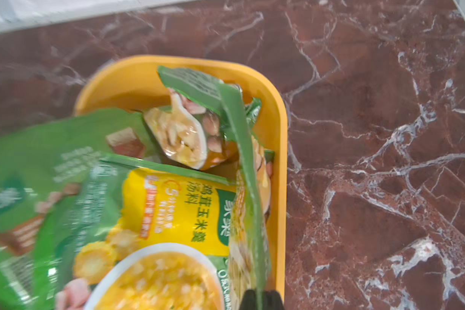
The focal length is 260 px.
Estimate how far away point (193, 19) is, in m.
0.307
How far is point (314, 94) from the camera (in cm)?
28.8
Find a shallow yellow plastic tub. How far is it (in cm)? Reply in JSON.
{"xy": [125, 86], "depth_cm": 21.9}
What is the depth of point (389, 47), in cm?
31.3
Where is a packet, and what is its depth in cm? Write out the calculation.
Position in the image: (188, 127)
Opposite edges: (181, 163), (207, 74)
Size in the image = sqrt((207 - 181)**2 + (163 - 74)**2) = 93 px
Real size ~ 7.2 cm
Distance from the camera = focal length * real size / size in the image = 260 * 7.2 / 93 = 20.1 cm
